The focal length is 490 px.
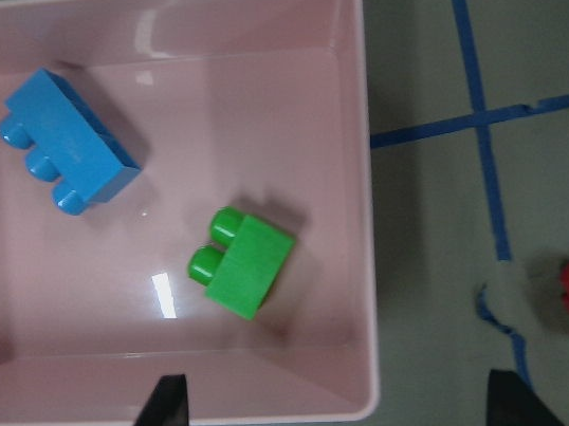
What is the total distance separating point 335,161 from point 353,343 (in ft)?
0.428

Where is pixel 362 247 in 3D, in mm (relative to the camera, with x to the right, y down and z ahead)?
(43, 19, 268)

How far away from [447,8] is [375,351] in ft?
0.814

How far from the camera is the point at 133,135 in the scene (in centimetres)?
37.0

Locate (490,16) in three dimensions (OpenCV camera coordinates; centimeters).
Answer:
(14.8, -14.2, 34.3)

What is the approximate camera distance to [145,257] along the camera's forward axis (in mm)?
374

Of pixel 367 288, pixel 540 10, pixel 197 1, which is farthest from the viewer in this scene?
pixel 540 10

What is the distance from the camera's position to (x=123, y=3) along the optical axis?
0.920 ft

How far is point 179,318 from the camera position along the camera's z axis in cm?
37.3

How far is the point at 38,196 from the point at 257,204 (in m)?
0.168

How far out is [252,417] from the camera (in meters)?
0.266

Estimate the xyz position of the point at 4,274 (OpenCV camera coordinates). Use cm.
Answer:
(-21.5, 4.7, 38.4)

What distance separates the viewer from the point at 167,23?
1.010 feet

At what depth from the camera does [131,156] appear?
370 mm

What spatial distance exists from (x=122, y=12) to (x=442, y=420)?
351mm

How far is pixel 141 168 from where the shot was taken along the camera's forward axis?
14.51 inches

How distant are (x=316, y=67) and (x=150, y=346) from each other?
0.243m

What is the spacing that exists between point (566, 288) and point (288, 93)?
0.784 feet

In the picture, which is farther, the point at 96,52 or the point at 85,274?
the point at 85,274

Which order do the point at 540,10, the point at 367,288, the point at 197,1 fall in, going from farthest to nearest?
the point at 540,10, the point at 197,1, the point at 367,288

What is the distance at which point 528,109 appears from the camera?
0.343 meters

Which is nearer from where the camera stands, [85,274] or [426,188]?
[426,188]

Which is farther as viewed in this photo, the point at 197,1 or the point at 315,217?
the point at 315,217
